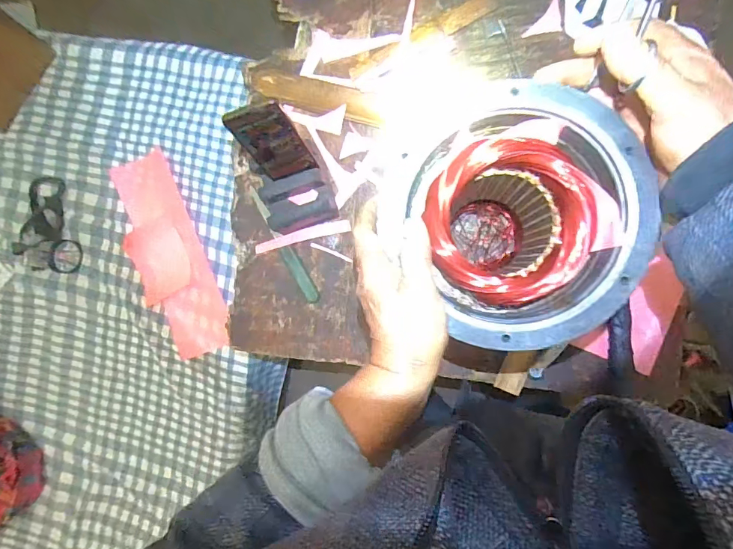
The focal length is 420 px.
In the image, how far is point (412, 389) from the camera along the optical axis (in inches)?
12.08

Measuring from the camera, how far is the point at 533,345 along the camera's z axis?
0.338 metres

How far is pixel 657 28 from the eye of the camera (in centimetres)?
29.3

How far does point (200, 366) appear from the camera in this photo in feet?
3.227

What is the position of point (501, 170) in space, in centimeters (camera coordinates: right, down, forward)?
(13.0, -10.0, 40.2)

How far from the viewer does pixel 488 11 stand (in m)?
0.642

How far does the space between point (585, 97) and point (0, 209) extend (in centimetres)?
125.7

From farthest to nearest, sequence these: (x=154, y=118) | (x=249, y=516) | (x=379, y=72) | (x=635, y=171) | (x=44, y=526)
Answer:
1. (x=44, y=526)
2. (x=154, y=118)
3. (x=379, y=72)
4. (x=635, y=171)
5. (x=249, y=516)

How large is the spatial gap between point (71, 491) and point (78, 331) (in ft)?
1.346

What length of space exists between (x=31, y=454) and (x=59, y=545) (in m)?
0.239

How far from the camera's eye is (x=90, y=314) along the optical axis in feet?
3.256

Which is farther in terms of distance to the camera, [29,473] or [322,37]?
[29,473]

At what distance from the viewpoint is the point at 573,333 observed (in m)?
0.329

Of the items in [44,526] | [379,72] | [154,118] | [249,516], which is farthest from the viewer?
[44,526]

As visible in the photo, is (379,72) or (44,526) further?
(44,526)

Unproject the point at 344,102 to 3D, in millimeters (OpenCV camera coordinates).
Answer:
(-37, -284, 688)

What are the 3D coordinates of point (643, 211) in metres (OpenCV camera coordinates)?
(0.212, -0.048, 0.319)

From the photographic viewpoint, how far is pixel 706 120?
25.3 centimetres

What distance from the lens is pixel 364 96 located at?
2.233ft

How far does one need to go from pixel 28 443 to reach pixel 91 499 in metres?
0.208

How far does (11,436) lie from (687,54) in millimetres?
1423

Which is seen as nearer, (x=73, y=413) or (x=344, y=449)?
(x=344, y=449)

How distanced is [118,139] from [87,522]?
3.107 feet
